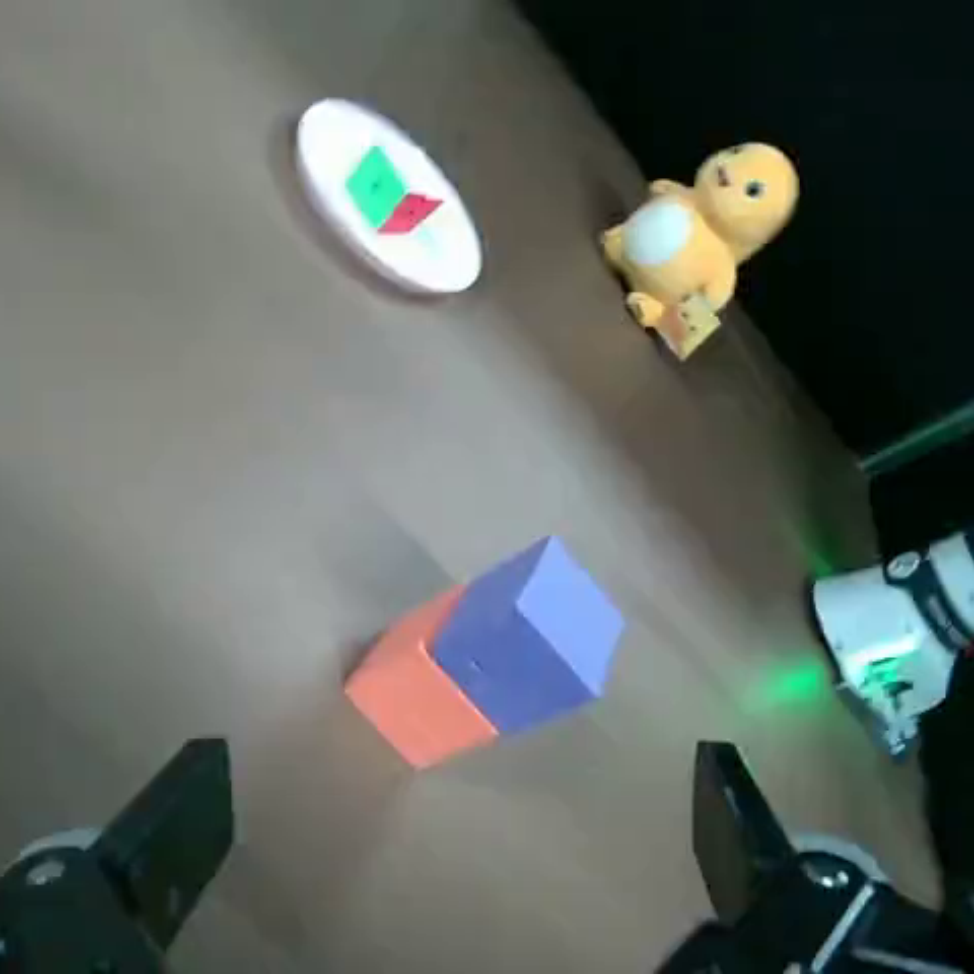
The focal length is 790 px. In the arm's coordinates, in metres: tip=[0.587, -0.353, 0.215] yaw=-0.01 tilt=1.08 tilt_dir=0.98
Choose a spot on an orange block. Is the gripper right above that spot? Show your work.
Orange block: pixel (400, 688)
Going straight down, the gripper lands at: (56, 918)
Error right in the image: about 0.113 m
Error up in the image: about 0.117 m
Image right, in the arm's axes = (cos(yaw), sin(yaw)) = (cos(-0.01), sin(-0.01)) = (1.000, -0.010)
Image up, in the arm's axes = (-sin(yaw), cos(yaw)) = (0.010, 1.000)
Move = error right * image right + error up * image up = 0.113 * (1.000, -0.010) + 0.117 * (0.010, 1.000) = (0.114, 0.116) m
New position = tip + move = (0.587, -0.353) + (0.114, 0.116) = (0.701, -0.237) m
Length of the move = sqrt(0.114^2 + 0.116^2) = 0.163 m
Lined up (within 0.02 m)? 0.163 >= 0.02, so no
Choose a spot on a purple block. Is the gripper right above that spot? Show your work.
Purple block: pixel (528, 640)
Going straight down, the gripper lands at: (56, 918)
Error right in the image: about 0.119 m
Error up in the image: about 0.114 m
Image right, in the arm's axes = (cos(yaw), sin(yaw)) = (cos(-0.01), sin(-0.01)) = (1.000, -0.010)
Image up, in the arm's axes = (-sin(yaw), cos(yaw)) = (0.010, 1.000)
Move = error right * image right + error up * image up = 0.119 * (1.000, -0.010) + 0.114 * (0.010, 1.000) = (0.120, 0.113) m
New position = tip + move = (0.587, -0.353) + (0.120, 0.113) = (0.707, -0.240) m
Length of the move = sqrt(0.120^2 + 0.113^2) = 0.165 m
Lined up (within 0.02 m)? 0.165 >= 0.02, so no
